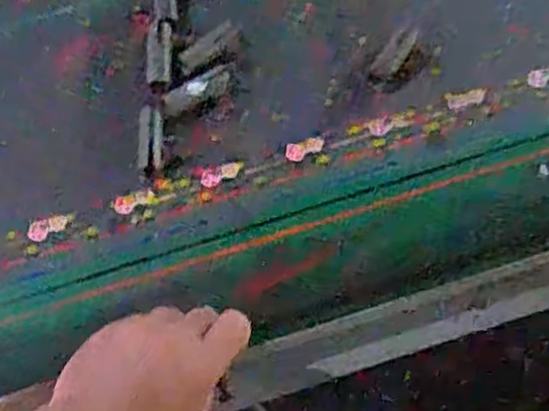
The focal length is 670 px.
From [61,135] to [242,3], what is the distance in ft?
0.692

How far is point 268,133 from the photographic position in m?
0.603

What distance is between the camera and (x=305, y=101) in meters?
0.620

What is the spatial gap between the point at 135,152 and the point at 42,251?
0.115 m

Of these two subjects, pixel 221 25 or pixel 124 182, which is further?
pixel 221 25

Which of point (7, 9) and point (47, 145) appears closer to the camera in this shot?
point (47, 145)

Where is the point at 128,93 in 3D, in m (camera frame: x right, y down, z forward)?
(-0.128, -0.097, 0.585)

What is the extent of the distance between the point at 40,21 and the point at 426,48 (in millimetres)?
351

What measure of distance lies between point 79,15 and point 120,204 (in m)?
0.196

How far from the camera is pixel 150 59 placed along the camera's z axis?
0.602 meters

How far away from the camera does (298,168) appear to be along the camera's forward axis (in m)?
0.596

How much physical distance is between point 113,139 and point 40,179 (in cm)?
7.1

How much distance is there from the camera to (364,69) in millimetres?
638

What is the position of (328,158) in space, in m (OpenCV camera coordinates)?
(0.043, -0.039, 0.600)

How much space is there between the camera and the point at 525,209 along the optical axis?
598mm

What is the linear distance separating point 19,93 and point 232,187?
0.206 metres

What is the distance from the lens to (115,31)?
24.43 inches

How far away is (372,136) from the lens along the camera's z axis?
0.612 m

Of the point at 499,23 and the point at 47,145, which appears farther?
the point at 499,23

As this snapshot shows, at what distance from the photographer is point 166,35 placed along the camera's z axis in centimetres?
61.3

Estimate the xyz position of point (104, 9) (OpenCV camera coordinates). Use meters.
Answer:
(-0.159, -0.180, 0.630)
